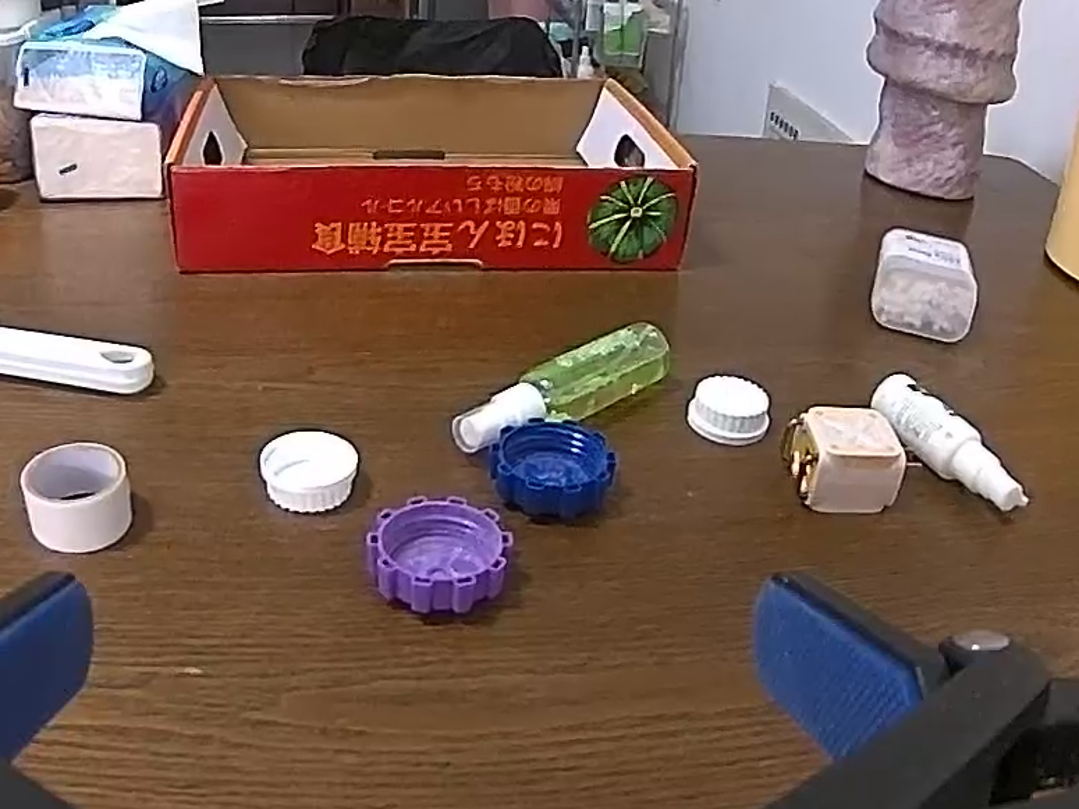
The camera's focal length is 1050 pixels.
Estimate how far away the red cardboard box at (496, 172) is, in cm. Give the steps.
Actual span: about 33.0 cm
Edge pixels: (169, 174), (695, 171)
Span in the image = sqrt((695 - 169)^2 + (174 - 171)^2) = 526 px
Distance from the camera = focal length * actual span / span in the image = 1050 * 33.0 / 526 = 65.9 cm
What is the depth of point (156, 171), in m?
0.760
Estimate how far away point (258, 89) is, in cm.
82.8
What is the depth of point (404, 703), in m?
0.351
